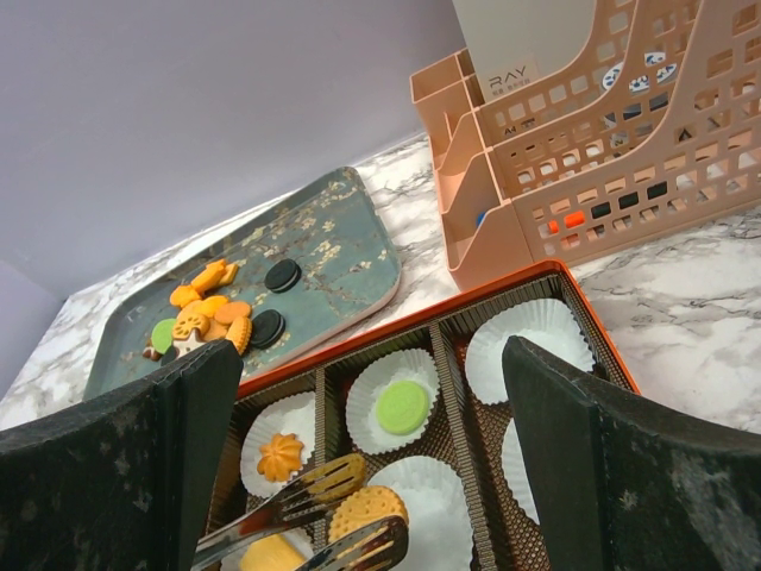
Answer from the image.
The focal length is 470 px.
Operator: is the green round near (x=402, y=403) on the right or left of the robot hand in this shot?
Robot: right
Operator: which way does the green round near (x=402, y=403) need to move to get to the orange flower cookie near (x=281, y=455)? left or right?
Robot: left
